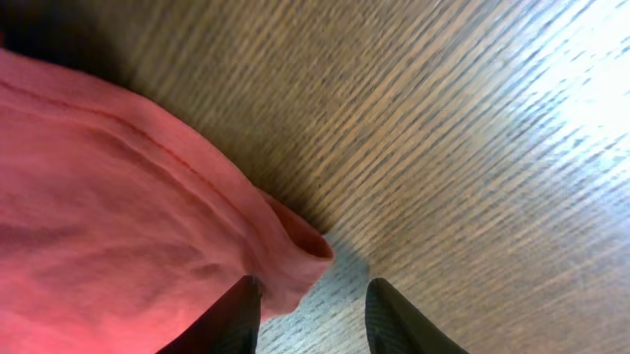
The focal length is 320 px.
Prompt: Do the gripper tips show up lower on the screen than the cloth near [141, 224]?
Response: Yes.

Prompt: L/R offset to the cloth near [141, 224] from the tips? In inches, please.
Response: 2 in left.

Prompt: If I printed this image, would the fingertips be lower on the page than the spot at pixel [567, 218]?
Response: Yes.

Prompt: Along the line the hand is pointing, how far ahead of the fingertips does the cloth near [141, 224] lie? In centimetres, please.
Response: 1 cm.

